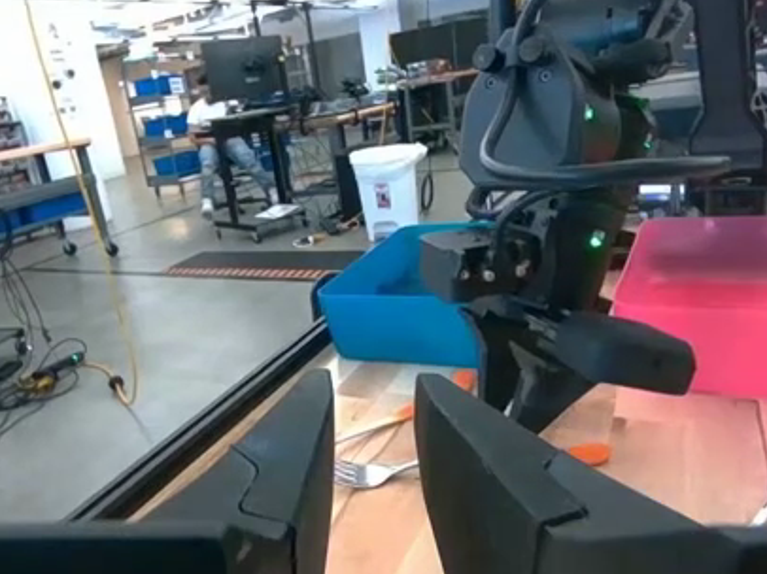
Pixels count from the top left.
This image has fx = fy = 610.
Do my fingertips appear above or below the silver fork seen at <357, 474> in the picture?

The fingertips appear above the silver fork seen at <357, 474> in the picture.

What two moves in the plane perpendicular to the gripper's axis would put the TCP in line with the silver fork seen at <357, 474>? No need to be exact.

Go 2 cm to the right and 20 cm down.

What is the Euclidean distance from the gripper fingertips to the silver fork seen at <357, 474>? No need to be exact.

Close to 32 cm.

